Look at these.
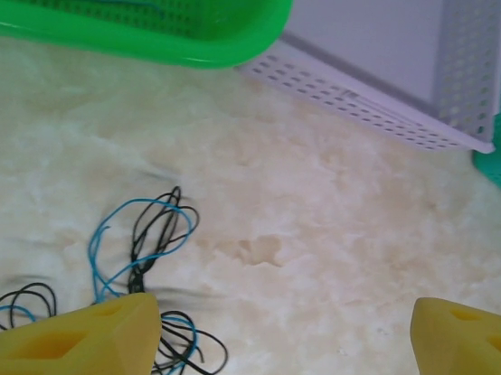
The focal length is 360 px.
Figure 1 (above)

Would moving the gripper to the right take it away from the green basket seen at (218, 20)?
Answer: yes
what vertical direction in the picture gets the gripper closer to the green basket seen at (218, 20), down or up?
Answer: up
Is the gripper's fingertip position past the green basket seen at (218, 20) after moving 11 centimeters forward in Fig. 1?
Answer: no
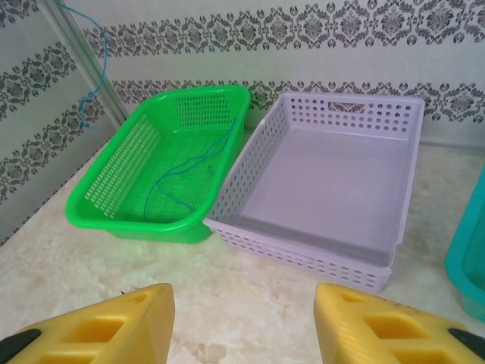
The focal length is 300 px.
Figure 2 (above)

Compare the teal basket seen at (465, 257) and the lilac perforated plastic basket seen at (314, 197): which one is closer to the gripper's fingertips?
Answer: the teal basket
